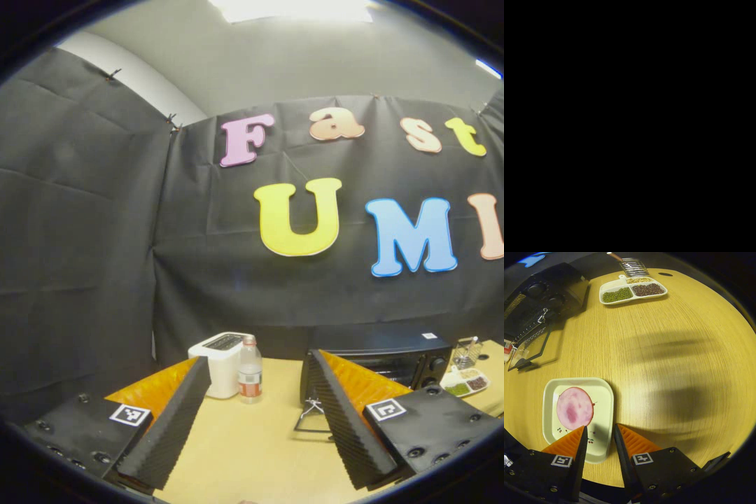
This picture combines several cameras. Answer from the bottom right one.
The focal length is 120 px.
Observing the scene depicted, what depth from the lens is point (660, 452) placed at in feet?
0.235

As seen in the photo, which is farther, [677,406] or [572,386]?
[572,386]

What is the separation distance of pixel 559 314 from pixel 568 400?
239mm

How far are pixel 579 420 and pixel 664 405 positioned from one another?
123 mm

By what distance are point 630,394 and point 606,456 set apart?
0.104 meters

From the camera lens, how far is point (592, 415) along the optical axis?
0.146 metres

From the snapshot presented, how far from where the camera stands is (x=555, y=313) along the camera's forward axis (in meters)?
0.184

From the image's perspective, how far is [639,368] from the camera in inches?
5.89

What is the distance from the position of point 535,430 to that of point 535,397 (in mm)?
100

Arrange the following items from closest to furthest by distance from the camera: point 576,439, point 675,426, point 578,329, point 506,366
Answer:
point 576,439
point 675,426
point 578,329
point 506,366

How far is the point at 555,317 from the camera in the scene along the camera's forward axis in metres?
0.194

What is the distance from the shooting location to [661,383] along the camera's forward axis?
0.138 metres

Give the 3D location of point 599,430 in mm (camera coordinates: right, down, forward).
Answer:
(-39, 85, 139)

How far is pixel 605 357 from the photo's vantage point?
168 mm

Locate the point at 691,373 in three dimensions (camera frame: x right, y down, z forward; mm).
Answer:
(81, -6, 130)

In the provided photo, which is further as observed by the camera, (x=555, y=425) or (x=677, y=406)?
(x=555, y=425)

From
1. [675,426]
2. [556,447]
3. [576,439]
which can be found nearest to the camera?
[556,447]

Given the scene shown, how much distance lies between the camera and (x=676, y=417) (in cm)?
12.3

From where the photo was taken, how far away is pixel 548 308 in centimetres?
16.5

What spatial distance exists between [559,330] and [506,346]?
383 millimetres

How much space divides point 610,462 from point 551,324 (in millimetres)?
339

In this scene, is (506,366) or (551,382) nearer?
(551,382)

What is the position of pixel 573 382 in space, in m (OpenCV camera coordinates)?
(-0.087, 0.007, 0.160)
